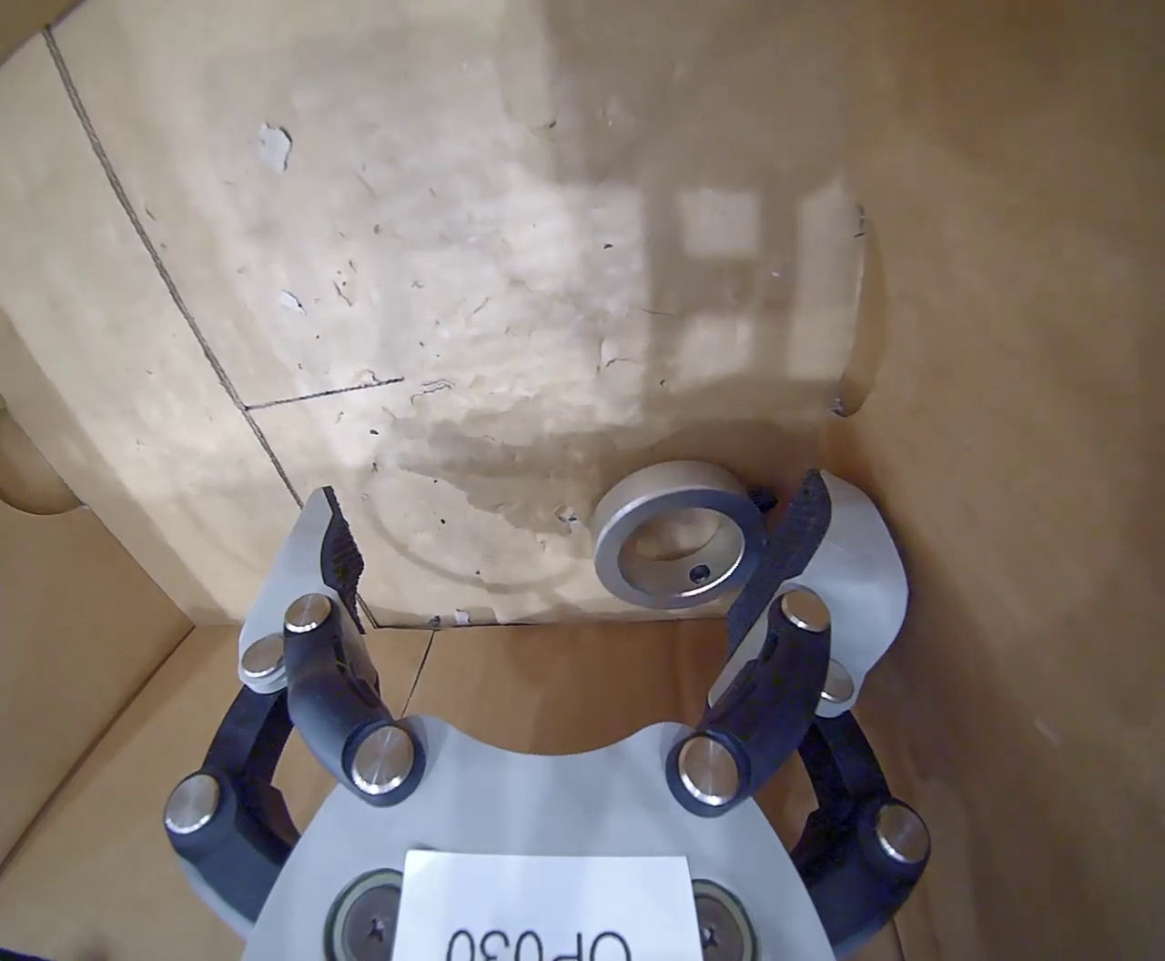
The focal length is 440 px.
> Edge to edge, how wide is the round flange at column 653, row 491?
The width across the round flange at column 653, row 491 works out to 5.6 centimetres.
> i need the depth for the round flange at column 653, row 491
The distance from the camera to the round flange at column 653, row 491 is 13.4 centimetres.
